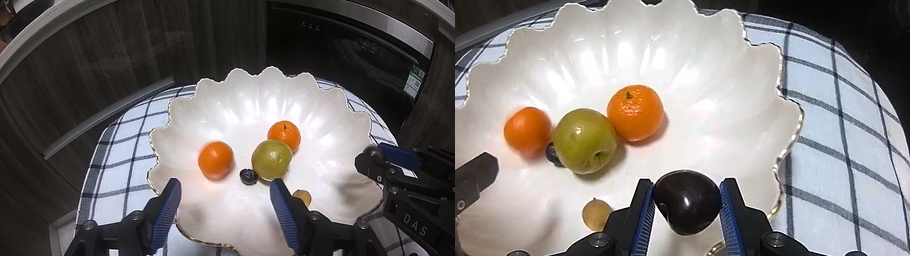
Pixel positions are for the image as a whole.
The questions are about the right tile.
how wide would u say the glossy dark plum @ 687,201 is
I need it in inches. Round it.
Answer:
1 inch
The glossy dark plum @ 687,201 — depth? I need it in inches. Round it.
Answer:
4 inches
